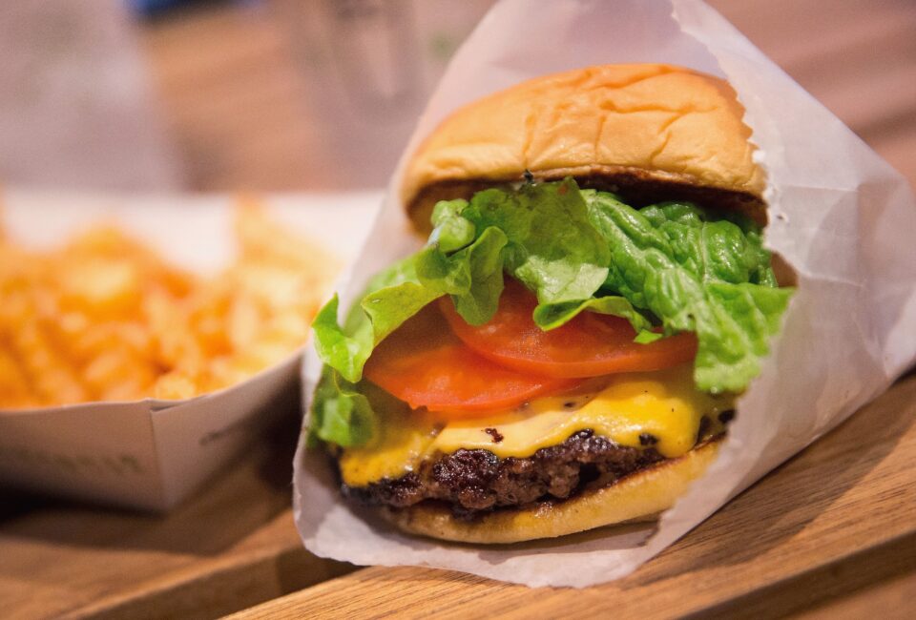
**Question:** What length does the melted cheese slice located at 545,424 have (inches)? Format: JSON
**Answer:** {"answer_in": 4.1}

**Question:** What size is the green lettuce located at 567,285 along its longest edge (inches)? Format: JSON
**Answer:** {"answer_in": 4.8}

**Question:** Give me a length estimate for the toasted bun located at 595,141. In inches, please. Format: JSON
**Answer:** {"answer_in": 3.6}

